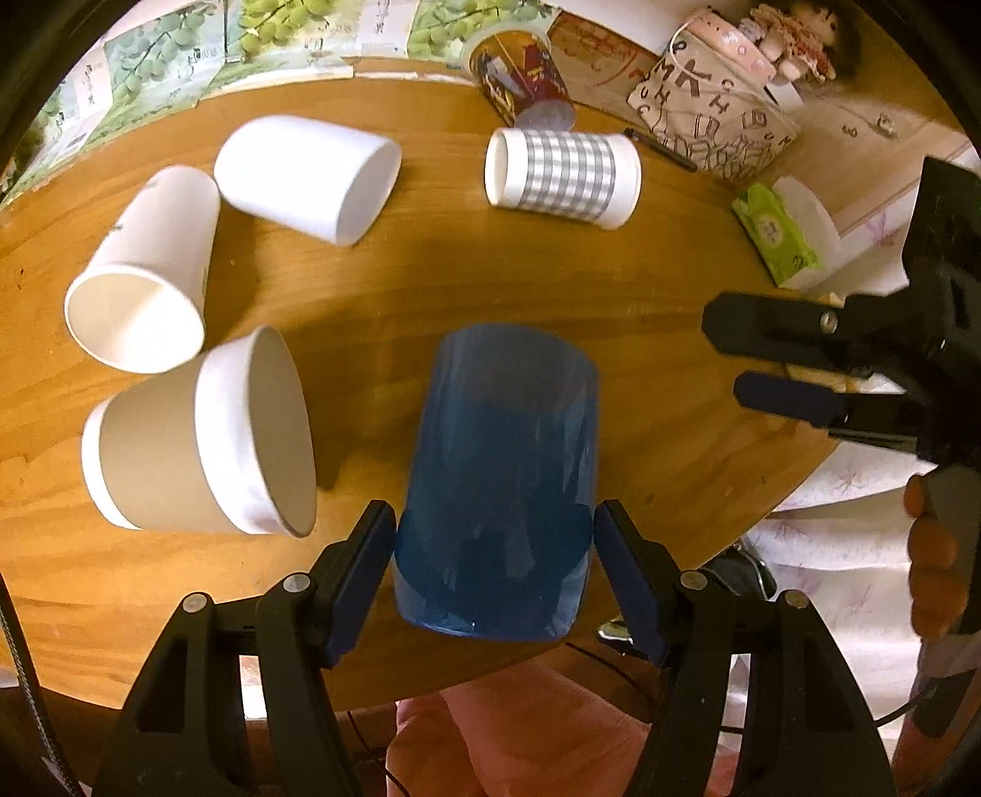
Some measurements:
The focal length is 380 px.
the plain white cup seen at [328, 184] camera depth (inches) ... 5.2
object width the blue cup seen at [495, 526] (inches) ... 2.3
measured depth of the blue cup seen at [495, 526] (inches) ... 4.0
